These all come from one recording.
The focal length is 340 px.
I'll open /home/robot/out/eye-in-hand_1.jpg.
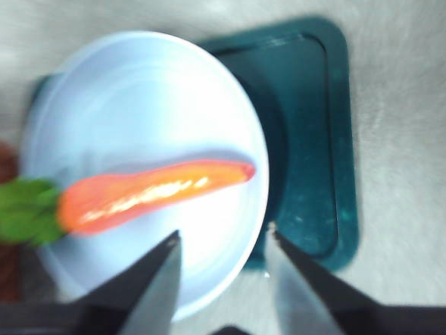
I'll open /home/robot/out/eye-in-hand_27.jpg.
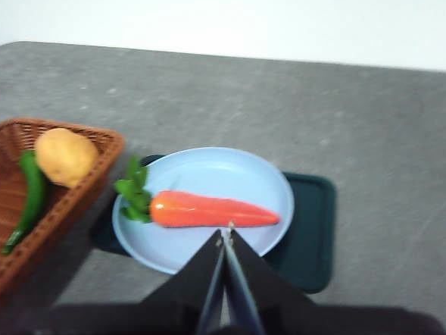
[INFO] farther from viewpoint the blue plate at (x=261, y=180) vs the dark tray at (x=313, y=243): the blue plate
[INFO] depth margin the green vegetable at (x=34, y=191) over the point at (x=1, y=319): 8 centimetres
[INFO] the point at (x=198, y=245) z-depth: 36 centimetres
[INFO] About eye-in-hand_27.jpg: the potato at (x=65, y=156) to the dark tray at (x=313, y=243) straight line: 29 centimetres
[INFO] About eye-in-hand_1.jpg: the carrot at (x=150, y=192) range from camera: 22 centimetres
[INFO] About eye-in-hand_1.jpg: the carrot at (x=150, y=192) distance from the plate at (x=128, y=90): 8 centimetres
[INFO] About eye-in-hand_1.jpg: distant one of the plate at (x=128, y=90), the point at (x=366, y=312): the plate at (x=128, y=90)
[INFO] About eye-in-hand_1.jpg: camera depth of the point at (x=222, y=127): 23 centimetres
